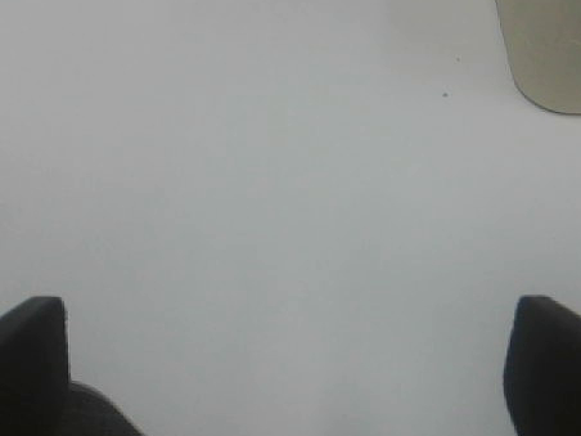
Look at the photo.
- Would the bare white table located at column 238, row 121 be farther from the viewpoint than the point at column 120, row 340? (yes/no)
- Yes
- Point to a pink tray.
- I can't tell, because I don't see any pink tray.
